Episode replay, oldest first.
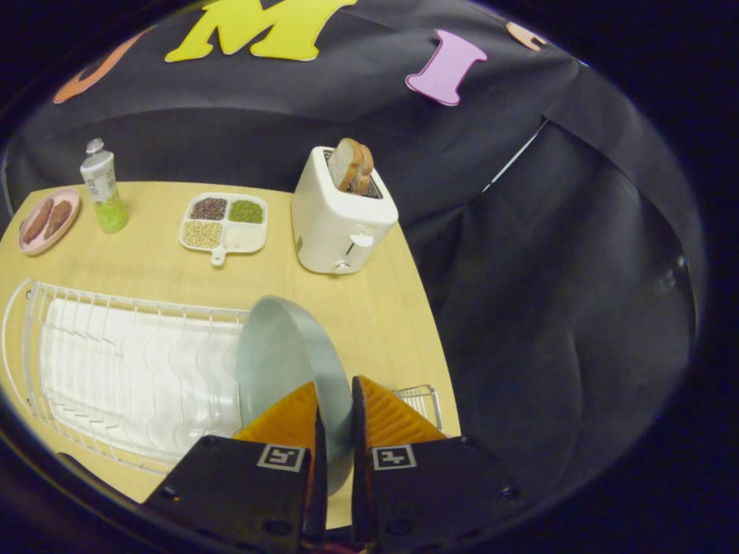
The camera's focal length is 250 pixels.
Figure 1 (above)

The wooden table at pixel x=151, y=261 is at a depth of thirty centimetres.
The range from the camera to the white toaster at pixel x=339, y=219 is thirty-five centimetres.
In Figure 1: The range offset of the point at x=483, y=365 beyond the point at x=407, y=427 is sixty-four centimetres.
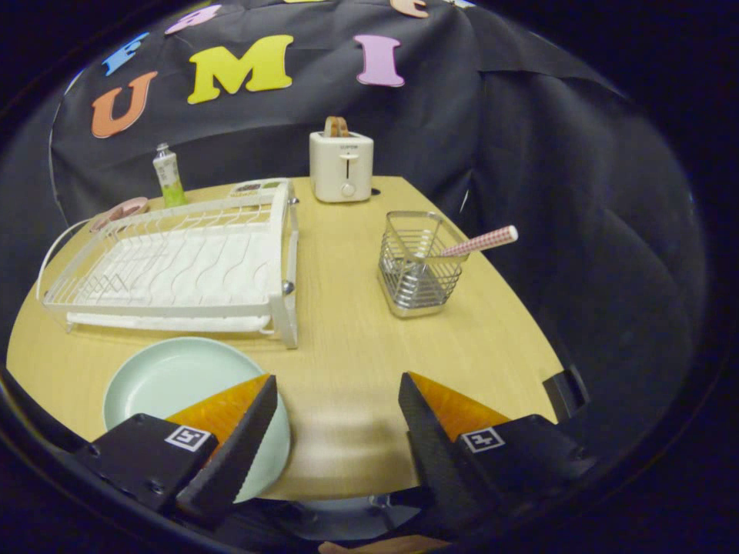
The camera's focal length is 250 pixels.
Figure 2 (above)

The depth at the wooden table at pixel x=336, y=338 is twenty-six centimetres.
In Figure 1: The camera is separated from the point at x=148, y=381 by twenty centimetres.
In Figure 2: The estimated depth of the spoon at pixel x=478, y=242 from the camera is twenty centimetres.
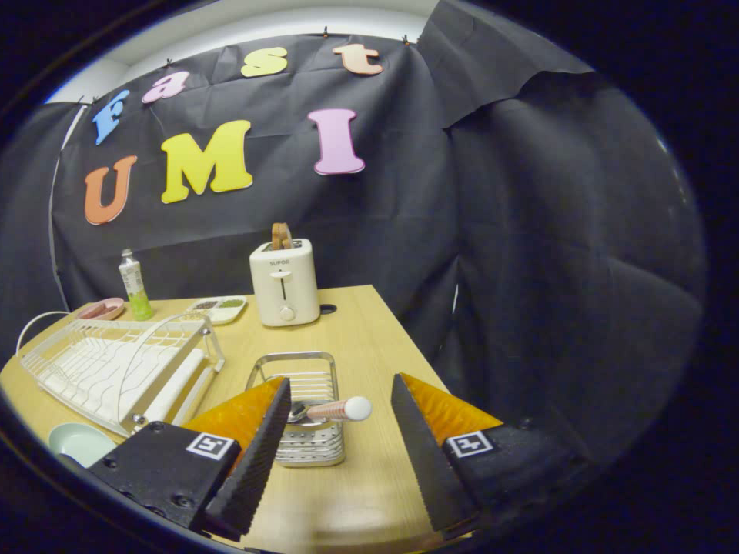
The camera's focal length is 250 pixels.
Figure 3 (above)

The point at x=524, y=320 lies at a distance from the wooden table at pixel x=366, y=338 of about forty-four centimetres.
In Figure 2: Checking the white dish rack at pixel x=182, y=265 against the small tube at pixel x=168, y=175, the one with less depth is the white dish rack.
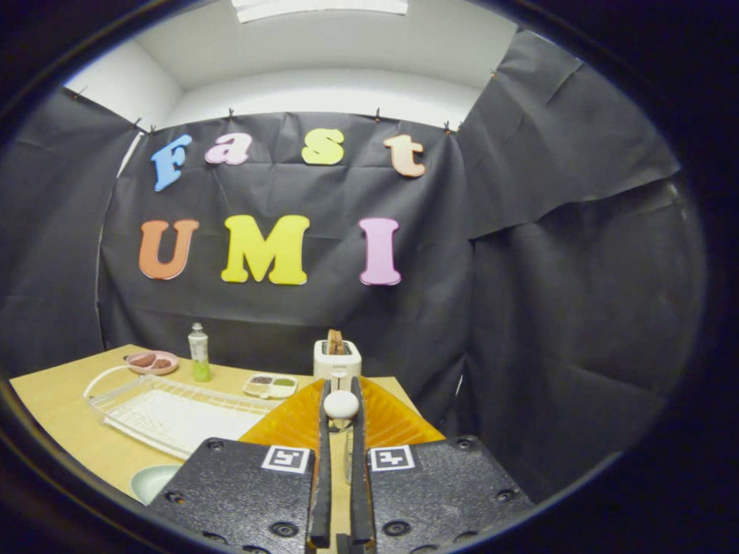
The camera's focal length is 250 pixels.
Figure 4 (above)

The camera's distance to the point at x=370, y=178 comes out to one hundred three centimetres.
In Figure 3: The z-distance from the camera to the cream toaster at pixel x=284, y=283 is forty-three centimetres.
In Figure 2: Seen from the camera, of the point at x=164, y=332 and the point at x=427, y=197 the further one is the point at x=427, y=197.
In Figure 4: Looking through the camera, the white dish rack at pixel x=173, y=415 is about thirty-two centimetres away.
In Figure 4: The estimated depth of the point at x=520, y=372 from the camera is sixty-four centimetres.
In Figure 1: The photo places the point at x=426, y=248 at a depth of one hundred eight centimetres.
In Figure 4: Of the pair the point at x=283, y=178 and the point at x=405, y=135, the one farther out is the point at x=405, y=135.
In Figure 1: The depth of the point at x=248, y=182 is fifty-seven centimetres.
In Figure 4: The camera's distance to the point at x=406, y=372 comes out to one hundred one centimetres.
